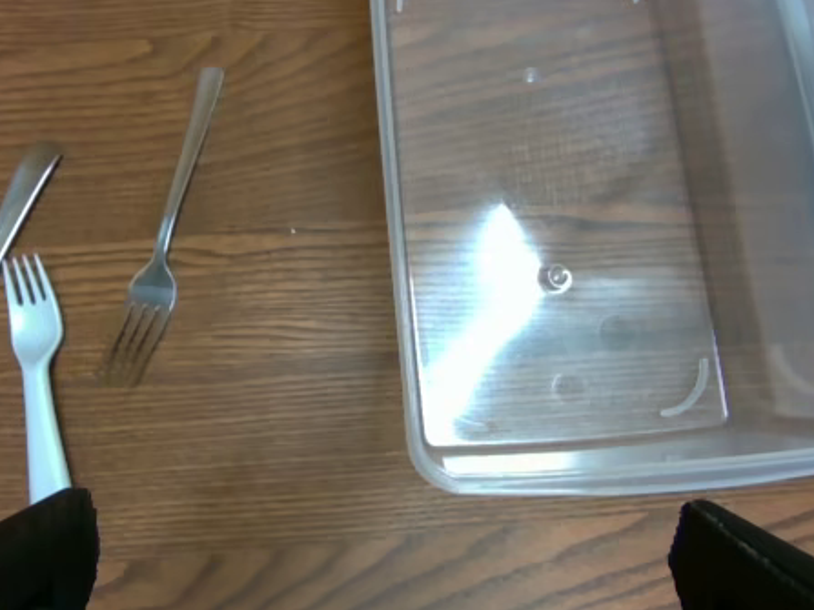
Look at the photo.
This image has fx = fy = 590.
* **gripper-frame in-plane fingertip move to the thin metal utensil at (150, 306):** left 12.2cm, down 6.0cm
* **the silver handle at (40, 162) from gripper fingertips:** 31.2cm
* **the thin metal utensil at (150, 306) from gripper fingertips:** 24.4cm
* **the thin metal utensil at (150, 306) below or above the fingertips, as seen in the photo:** above
